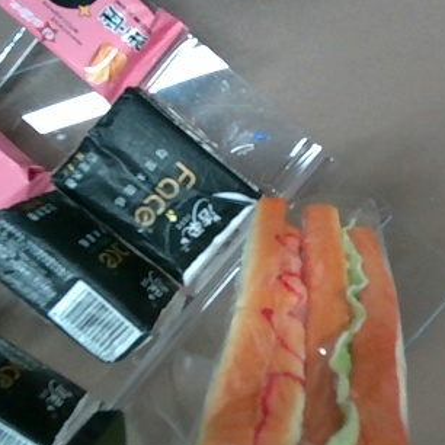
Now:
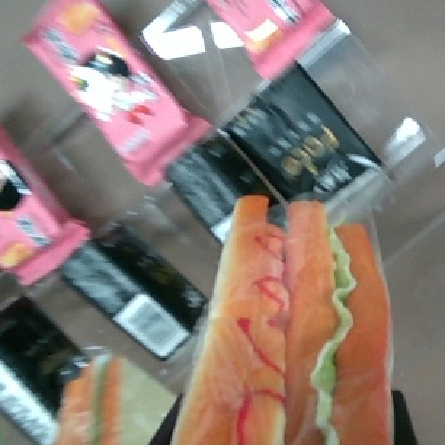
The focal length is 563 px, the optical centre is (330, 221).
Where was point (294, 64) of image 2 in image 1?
[127, 91]
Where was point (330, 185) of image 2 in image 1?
[198, 232]
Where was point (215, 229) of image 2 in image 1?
[51, 312]
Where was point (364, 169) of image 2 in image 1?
[240, 206]
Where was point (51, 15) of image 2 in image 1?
out of view
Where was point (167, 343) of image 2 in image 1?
out of view
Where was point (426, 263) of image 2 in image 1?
hidden
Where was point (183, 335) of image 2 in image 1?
out of view
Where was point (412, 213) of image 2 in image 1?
hidden
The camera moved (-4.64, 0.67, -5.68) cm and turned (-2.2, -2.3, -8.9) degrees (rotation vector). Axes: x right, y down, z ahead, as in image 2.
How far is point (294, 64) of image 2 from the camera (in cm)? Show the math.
Same point in image 1: (127, 91)
Lens distortion: small
Corrected for the turn = (127, 91) rotated by (2.2, 2.3, 8.9) degrees = (174, 42)
Shift in x = 174 - 294 = -120 px
Pixels from centre = 174 - 330 = -156 px
Depth = (focal length * move right - pixels from centre * move ahead) / shift = (563 * (-4.64) - (-156) * (-5.68)) / (-120) = (-2612.32 - 886.08) / (-120) = -3498.4 / (-120) = 29.2 cm
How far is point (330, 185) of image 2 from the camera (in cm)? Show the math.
Same point in image 1: (198, 232)
Lens distortion: small
Corrected for the turn = (198, 232) rotated by (2.2, 2.3, 8.9) degrees = (223, 192)
Shift in x = 223 - 330 = -107 px
Pixels from centre = 223 - 330 = -107 px
Depth = (focal length * move right - pixels from centre * move ahead) / shift = (563 * (-4.64) - (-107) * (-5.68)) / (-107) = (-2612.32 - 607.76) / (-107) = -3220.08 / (-107) = 30.1 cm
